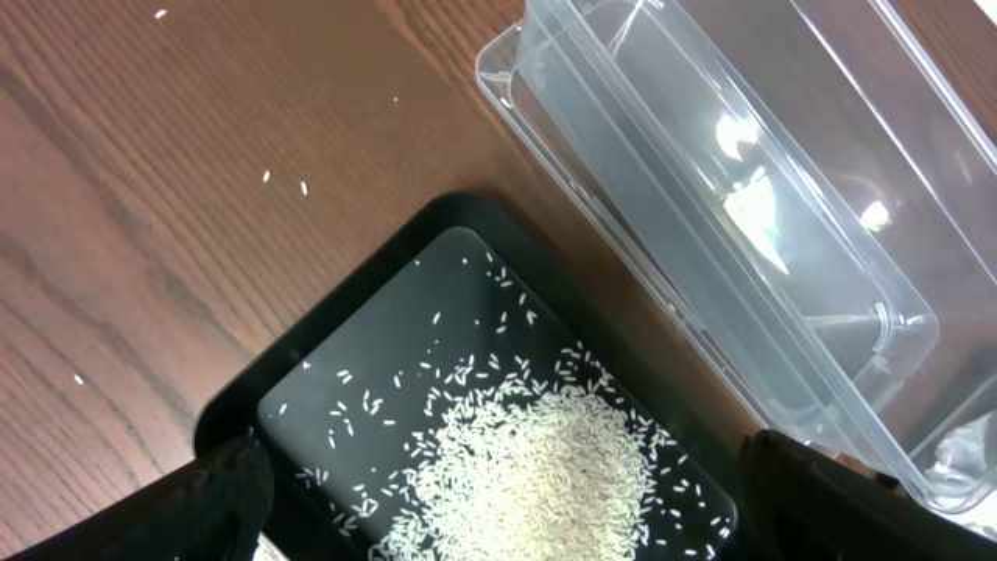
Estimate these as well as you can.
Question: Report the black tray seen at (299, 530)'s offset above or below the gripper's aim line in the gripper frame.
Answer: Move the gripper 16.1 cm down.

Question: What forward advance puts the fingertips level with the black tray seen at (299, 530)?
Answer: 10.8 cm in the pointing direction.

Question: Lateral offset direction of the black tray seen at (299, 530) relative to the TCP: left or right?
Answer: Left, judging by the image.

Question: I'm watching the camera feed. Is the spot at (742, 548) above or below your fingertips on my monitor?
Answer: In the picture, the spot at (742, 548) is below the fingertips.

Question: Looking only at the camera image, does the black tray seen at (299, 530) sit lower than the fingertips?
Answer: Yes.

